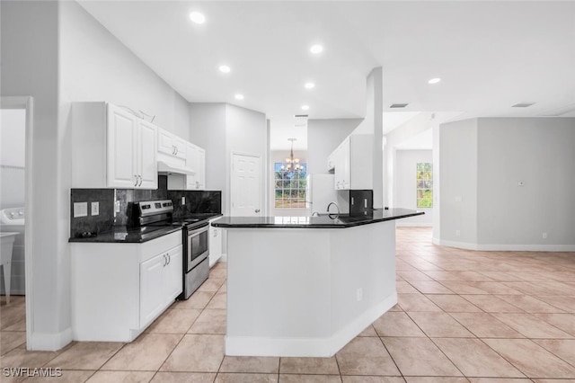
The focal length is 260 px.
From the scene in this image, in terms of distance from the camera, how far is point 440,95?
15.1 feet

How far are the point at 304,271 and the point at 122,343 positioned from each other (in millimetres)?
1720

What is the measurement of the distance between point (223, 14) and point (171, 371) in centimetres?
311

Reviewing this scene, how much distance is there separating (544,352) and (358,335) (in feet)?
5.01

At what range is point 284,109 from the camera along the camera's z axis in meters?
5.47

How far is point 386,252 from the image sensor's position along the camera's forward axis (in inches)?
119

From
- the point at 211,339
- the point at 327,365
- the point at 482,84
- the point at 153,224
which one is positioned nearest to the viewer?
the point at 327,365

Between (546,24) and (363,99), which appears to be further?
(363,99)

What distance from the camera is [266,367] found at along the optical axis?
6.60 ft

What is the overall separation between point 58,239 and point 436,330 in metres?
3.53

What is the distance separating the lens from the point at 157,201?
3635 mm

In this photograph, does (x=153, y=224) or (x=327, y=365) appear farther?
(x=153, y=224)

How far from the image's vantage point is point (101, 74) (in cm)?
272

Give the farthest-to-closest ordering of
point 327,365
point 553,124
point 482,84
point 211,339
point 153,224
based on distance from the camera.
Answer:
1. point 553,124
2. point 482,84
3. point 153,224
4. point 211,339
5. point 327,365

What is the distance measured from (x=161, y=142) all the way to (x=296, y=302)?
8.03 ft

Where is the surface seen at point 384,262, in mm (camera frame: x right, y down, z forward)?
(1090, 806, 2963)

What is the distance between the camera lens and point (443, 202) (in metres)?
6.45

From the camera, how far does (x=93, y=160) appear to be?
233cm

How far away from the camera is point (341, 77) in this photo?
3.92 metres

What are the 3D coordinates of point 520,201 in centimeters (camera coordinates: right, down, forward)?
(531, 24, 598)

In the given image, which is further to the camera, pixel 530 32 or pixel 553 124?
pixel 553 124

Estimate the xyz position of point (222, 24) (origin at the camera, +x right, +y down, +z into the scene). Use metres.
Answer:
(-0.66, -1.69, 2.67)

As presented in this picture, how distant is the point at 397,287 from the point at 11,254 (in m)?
5.00
